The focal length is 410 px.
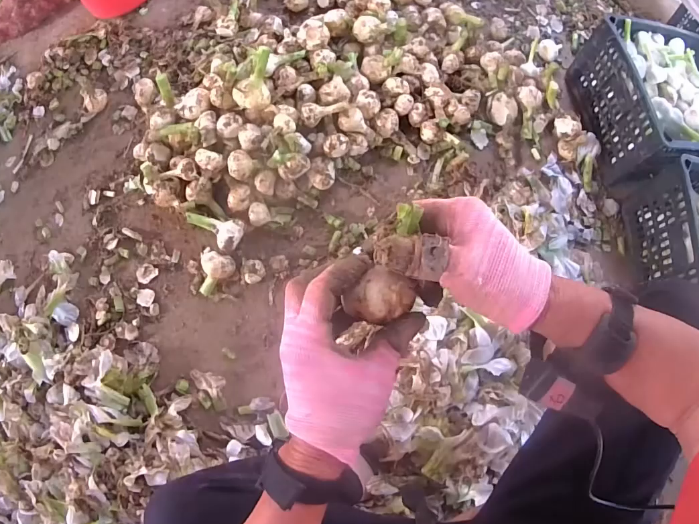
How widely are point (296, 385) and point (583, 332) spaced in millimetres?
197

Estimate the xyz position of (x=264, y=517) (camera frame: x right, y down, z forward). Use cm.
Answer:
(-5.3, 17.9, 24.3)

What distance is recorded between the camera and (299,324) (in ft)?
0.87

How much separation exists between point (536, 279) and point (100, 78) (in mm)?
1016

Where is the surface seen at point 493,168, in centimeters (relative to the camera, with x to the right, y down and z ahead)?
(28.4, -17.7, 75.4)

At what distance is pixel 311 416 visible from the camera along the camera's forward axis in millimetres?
249

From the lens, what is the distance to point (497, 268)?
0.819ft

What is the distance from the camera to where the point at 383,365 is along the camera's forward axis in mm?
264

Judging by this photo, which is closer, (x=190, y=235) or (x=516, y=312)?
(x=516, y=312)

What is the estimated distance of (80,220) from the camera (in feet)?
2.41

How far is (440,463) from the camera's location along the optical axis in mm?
557

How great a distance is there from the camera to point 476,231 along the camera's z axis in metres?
0.26

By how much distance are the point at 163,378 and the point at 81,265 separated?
294 millimetres

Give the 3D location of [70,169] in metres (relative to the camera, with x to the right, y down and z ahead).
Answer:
(-0.625, -0.207, 0.758)

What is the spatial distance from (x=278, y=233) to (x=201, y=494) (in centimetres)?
49.2

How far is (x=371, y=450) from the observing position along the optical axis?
604 millimetres

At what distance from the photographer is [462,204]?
270 mm

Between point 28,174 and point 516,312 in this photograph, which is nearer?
point 516,312

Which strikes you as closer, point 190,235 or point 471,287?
point 471,287

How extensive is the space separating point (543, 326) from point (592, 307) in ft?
0.12

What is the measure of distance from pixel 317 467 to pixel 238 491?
12.3 centimetres
